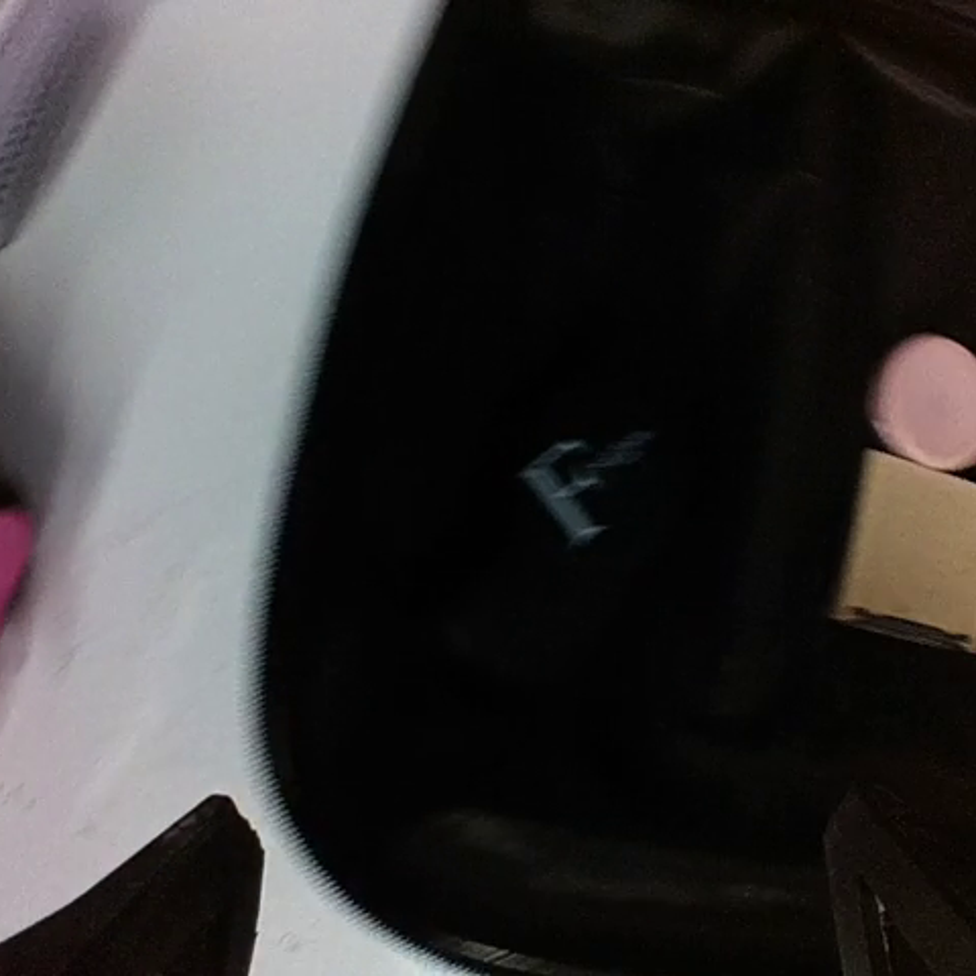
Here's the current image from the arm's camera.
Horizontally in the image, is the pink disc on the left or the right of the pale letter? right
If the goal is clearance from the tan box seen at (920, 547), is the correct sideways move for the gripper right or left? left
